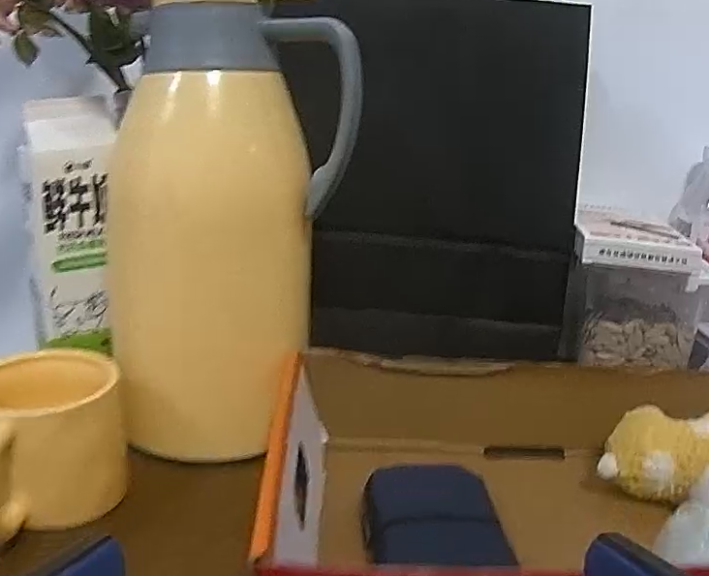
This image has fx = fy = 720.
Operator: Ranking the yellow jug at (211, 277) and pixel (618, 155) by distance from the camera, which comes out farther?
Robot: Measured from the camera, the farther of the yellow jug at (211, 277) and pixel (618, 155) is pixel (618, 155).
Operator: the depth at the black paper bag at (446, 171)? A rough figure will do.
Robot: The distance from the camera to the black paper bag at (446, 171) is 564 mm.
Operator: does the milk carton at (69, 229) sit closer to the lens than pixel (285, 214) does
Robot: No.
